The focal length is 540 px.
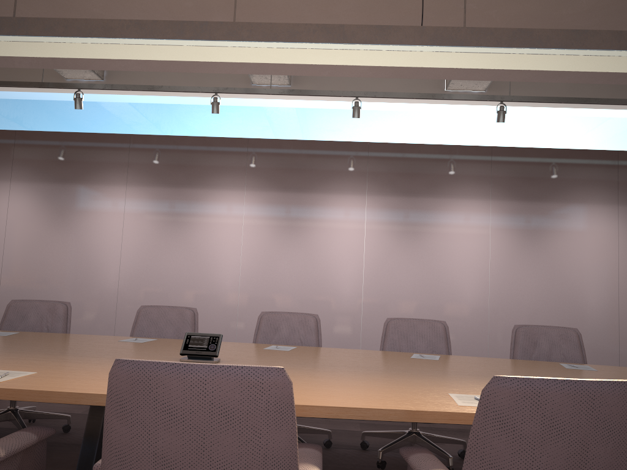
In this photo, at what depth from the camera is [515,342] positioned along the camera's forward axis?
4.02m

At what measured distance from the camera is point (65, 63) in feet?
16.4

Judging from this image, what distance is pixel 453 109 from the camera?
7280mm

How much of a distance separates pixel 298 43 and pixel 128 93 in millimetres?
5335

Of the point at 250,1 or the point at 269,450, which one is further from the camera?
the point at 250,1

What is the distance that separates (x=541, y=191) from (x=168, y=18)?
4916 mm

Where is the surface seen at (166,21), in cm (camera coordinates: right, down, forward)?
(-79, -114, 290)

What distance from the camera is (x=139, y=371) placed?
1.38 m

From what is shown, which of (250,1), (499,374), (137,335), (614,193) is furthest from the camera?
(614,193)

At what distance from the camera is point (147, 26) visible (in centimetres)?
290

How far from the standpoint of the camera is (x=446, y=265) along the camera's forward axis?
6.76 m

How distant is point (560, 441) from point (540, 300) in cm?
568

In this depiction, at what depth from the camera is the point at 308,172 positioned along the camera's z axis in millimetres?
6957

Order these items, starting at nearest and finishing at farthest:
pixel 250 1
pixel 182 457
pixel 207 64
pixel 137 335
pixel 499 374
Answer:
pixel 182 457 → pixel 499 374 → pixel 250 1 → pixel 137 335 → pixel 207 64

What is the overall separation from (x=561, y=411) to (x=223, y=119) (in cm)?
663

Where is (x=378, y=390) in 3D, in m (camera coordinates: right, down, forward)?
(0.27, 0.64, 2.22)

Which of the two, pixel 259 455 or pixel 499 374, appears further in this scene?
pixel 499 374

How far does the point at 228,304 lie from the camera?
6845 millimetres

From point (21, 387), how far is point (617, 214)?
22.4 feet

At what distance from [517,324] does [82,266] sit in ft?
18.1

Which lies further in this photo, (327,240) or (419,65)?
(327,240)

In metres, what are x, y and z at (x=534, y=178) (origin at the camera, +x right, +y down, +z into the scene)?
(2.77, -0.71, 6.81)

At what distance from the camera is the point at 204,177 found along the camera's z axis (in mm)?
7019
